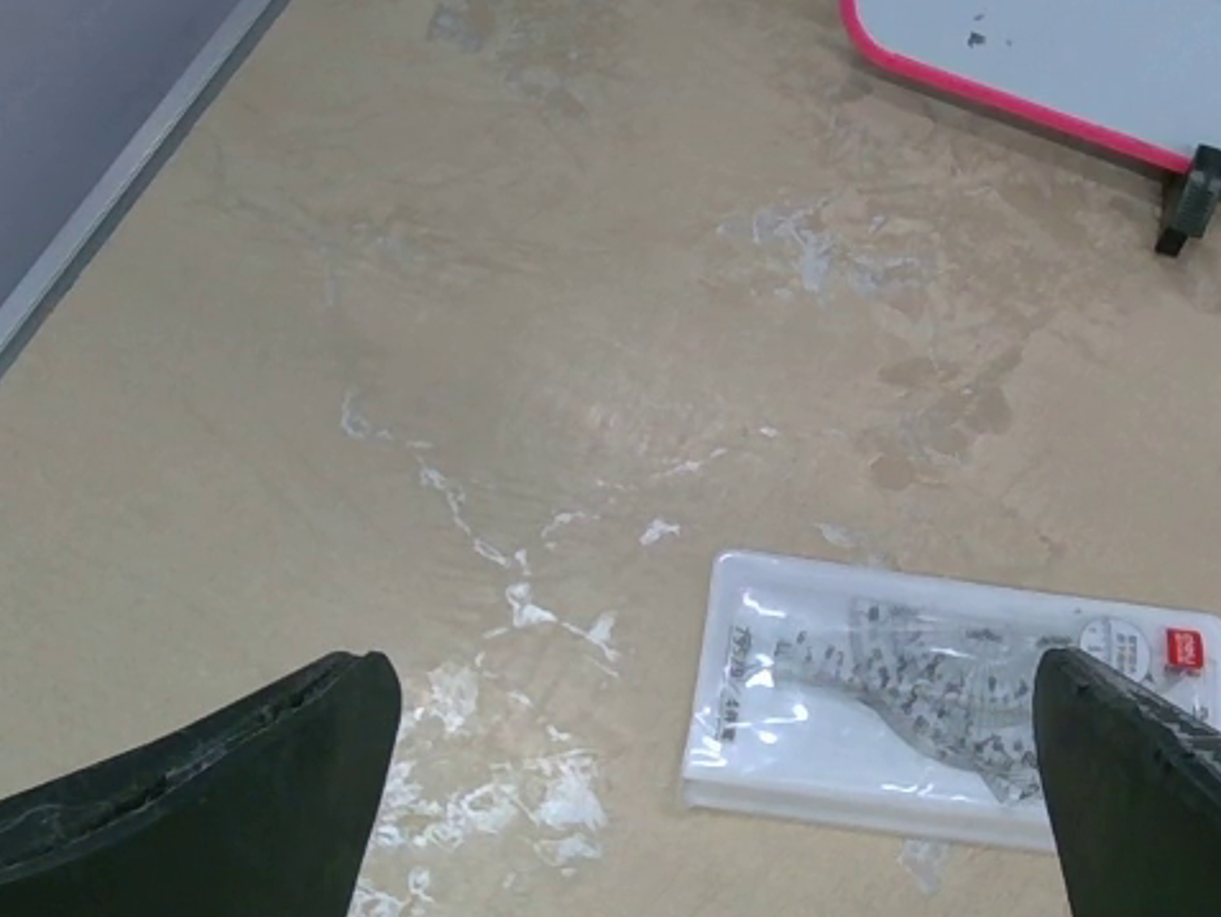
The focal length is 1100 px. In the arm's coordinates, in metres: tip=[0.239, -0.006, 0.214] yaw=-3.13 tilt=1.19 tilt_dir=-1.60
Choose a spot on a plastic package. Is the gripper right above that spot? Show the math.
Plastic package: pixel (867, 665)
Spot straight below the gripper: (670, 798)
Gap right in the image ≈ 0.061 m
Gap up in the image ≈ 0.041 m
Image right, in the arm's axes = (cos(yaw), sin(yaw)) = (cos(-3.13), sin(-3.13)) = (-1.000, -0.012)
Image up, in the arm's axes = (-sin(yaw), cos(yaw)) = (0.012, -1.000)
Move = gap right * image right + gap up * image up = 0.061 * (-1.000, -0.012) + 0.041 * (0.012, -1.000) = (-0.061, -0.042) m
Target = tip + move = (0.239, -0.006) + (-0.061, -0.042) = (0.178, -0.048) m
Distance to move = sqrt((-0.061)^2 + (-0.042)^2) = 0.074 m
Lined up (within 0.02 m)? 0.074 >= 0.02, so no
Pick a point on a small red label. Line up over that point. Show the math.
Small red label: pixel (1183, 644)
Spot straight below the gripper: (670, 798)
Gap right in the image ≈ 0.168 m
Gap up in the image ≈ 0.049 m
Image right, in the arm's axes = (cos(yaw), sin(yaw)) = (cos(-3.13), sin(-3.13)) = (-1.000, -0.012)
Image up, in the arm's axes = (-sin(yaw), cos(yaw)) = (0.012, -1.000)
Move = gap right * image right + gap up * image up = 0.168 * (-1.000, -0.012) + 0.049 * (0.012, -1.000) = (-0.167, -0.051) m
Target = tip + move = (0.239, -0.006) + (-0.167, -0.051) = (0.072, -0.057) m
Distance to move = sqrt((-0.167)^2 + (-0.051)^2) = 0.175 m
Lined up before moving (within 0.02 m)? 0.175 >= 0.02, so no
